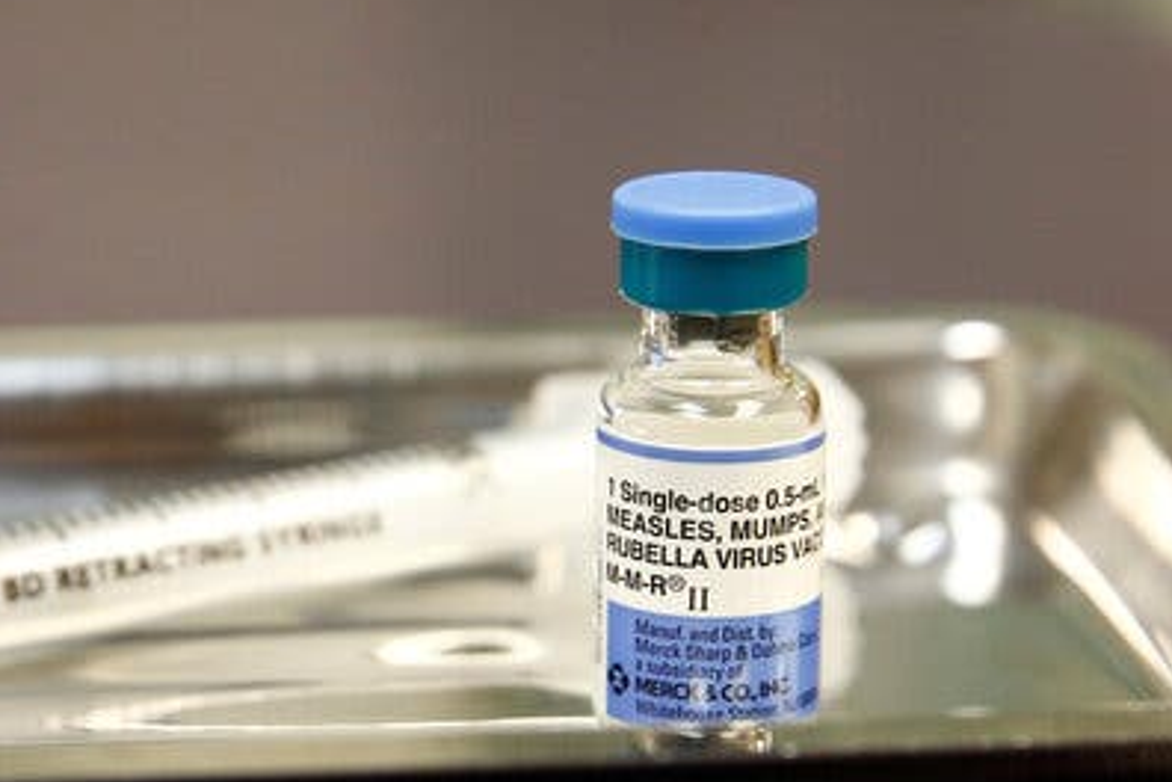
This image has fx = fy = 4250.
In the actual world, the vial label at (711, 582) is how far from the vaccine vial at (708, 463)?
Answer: 0.3 inches.
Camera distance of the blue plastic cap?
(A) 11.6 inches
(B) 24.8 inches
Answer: (A) 11.6 inches
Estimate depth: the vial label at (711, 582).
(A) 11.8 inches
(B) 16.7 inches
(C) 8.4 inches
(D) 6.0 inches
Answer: (A) 11.8 inches
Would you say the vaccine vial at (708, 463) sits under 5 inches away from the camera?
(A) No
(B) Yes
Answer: (A) No
